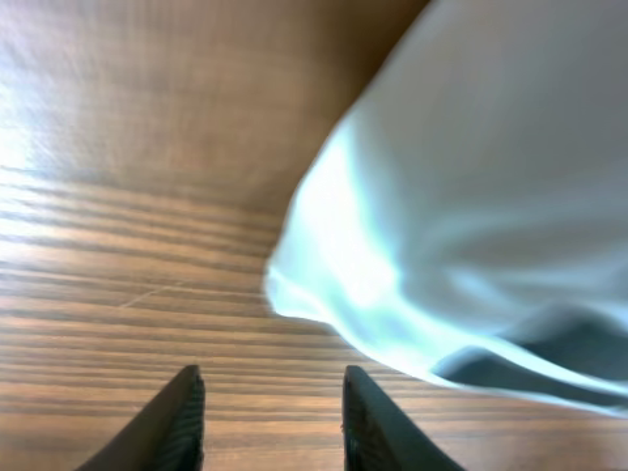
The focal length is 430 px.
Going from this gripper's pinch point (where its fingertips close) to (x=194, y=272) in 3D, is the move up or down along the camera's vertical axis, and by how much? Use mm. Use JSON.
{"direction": "up", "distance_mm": 22}

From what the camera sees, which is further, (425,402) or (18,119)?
(425,402)

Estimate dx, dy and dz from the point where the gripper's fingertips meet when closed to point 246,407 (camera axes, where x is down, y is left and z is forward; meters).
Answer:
(0.042, 0.021, 0.091)

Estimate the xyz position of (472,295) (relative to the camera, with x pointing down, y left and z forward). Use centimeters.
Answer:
(2.0, -5.4, 15.0)

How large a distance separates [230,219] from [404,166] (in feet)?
0.165

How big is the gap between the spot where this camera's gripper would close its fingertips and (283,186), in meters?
0.053

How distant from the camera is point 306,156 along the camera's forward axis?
11.4 cm

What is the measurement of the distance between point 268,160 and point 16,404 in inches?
5.56

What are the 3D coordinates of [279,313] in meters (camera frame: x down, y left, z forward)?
(0.028, 0.013, 0.150)

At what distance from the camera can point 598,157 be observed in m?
0.122

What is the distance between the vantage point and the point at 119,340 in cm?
14.3

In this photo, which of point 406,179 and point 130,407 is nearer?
point 406,179

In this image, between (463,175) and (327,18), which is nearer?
(327,18)

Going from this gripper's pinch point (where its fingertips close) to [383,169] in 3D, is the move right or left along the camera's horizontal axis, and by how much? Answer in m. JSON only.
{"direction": "right", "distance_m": 0.028}

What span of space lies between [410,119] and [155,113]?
0.204 feet

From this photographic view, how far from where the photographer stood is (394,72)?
0.333 feet

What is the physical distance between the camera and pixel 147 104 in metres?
0.096

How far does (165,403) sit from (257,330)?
0.083 metres

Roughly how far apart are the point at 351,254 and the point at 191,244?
0.161ft

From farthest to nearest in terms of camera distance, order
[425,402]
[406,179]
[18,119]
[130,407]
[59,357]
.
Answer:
[425,402]
[130,407]
[59,357]
[406,179]
[18,119]

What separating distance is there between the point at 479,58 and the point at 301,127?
44 mm

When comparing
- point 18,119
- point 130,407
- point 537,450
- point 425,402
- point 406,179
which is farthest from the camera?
point 537,450

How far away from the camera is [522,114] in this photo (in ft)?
0.366

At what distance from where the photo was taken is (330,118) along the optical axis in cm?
10.8

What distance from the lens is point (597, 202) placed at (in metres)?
0.131

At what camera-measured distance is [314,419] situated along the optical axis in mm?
204

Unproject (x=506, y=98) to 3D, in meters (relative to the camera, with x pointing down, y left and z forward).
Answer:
(-0.034, -0.047, 0.109)
